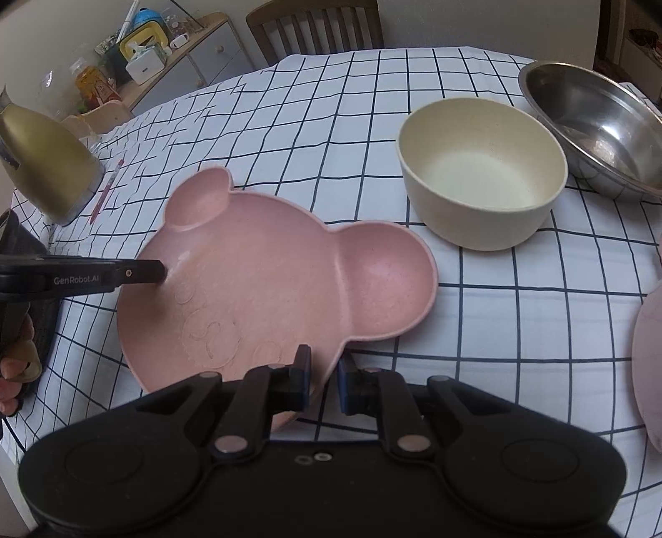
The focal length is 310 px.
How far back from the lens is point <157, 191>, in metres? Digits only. 0.328
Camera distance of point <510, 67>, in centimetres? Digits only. 29.2
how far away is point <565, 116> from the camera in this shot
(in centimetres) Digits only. 21.6
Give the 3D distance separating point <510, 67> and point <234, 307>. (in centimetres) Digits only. 42.7
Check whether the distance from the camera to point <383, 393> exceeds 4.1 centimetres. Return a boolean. true
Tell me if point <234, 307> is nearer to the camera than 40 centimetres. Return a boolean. true
